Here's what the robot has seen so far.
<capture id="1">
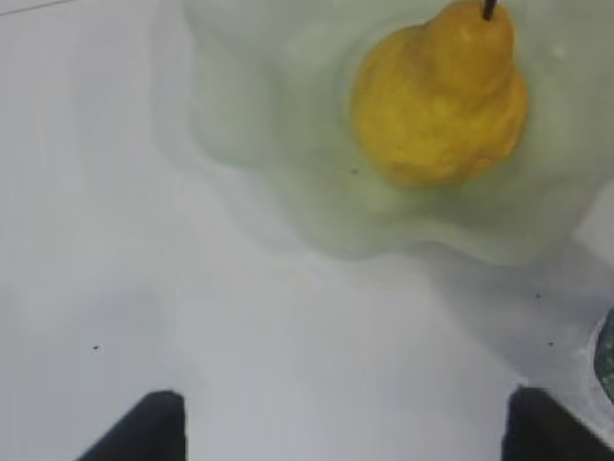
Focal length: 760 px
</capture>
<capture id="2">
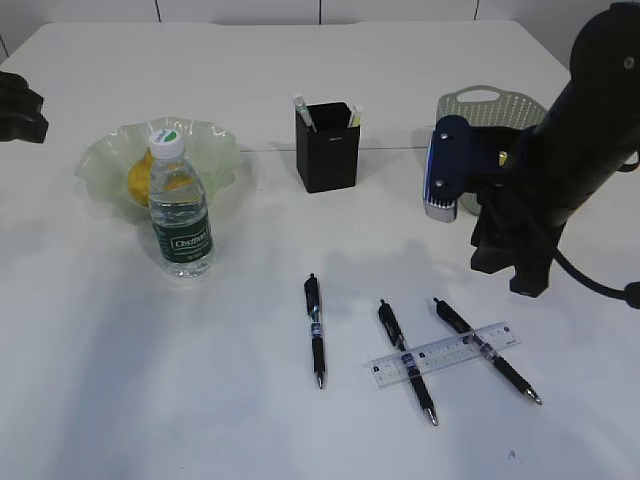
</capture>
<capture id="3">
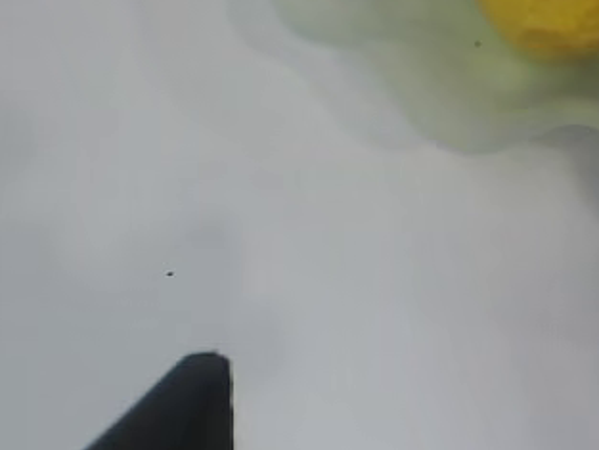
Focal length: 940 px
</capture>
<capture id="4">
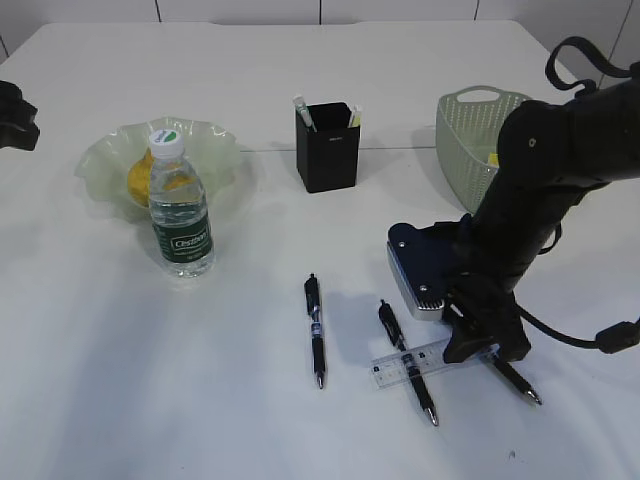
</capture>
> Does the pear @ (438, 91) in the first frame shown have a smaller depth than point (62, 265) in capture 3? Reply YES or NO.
YES
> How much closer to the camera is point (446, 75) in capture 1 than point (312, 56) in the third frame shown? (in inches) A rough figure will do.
3 inches
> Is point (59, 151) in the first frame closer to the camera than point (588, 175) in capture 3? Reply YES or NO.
NO
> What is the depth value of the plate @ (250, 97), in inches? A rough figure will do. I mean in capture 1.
14 inches
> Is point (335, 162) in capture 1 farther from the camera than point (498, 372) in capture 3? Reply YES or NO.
YES
